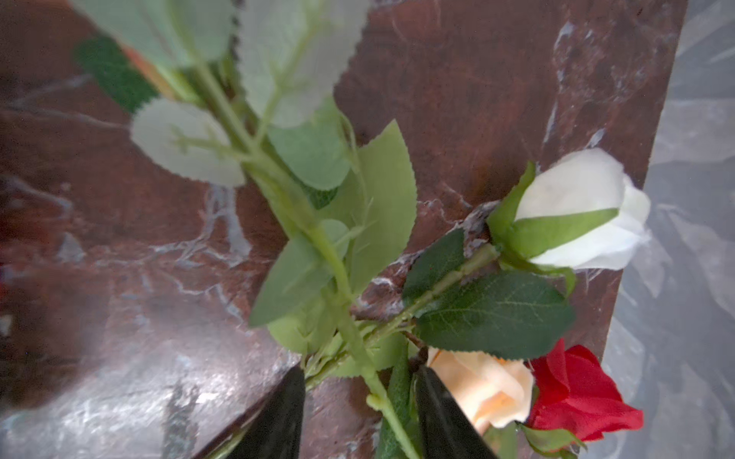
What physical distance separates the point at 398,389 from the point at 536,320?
2.90 inches

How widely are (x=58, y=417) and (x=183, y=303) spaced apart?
5.5 centimetres

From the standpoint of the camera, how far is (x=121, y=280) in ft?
0.294

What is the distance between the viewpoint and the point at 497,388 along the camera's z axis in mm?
116

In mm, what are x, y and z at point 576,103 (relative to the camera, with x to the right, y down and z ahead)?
(126, -69, 148)

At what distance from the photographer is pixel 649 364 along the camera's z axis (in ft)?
0.769

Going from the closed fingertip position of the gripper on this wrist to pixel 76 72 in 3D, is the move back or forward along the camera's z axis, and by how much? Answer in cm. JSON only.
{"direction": "back", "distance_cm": 1.9}

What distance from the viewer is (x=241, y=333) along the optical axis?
10.8 cm

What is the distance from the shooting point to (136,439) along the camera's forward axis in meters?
0.102

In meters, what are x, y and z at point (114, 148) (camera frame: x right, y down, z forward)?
(-0.077, -0.024, 0.082)

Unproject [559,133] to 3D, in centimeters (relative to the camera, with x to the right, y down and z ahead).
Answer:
(11.6, -5.3, 14.9)

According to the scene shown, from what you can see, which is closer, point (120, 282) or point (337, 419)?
point (120, 282)

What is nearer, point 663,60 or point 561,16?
point 561,16

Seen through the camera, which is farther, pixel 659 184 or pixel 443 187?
pixel 659 184

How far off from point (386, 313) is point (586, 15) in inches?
7.16

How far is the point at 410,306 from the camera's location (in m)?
0.130

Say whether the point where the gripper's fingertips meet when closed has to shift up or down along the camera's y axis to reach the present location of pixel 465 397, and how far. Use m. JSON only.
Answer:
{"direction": "down", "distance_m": 0.020}

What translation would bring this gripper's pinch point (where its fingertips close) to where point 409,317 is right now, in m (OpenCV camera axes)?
(0.027, -0.009, 0.038)

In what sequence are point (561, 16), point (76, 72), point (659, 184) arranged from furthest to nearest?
1. point (659, 184)
2. point (561, 16)
3. point (76, 72)

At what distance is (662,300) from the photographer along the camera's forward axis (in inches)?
8.84

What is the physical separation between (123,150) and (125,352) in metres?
0.068

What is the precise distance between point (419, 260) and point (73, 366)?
140 millimetres

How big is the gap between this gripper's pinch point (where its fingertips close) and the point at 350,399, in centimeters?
5.2

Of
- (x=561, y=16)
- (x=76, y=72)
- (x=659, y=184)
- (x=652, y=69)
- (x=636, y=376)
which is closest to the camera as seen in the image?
(x=76, y=72)

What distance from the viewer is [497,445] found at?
0.127 metres

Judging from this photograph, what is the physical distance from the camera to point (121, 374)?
0.096 metres

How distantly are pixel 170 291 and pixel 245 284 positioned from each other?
2.5cm
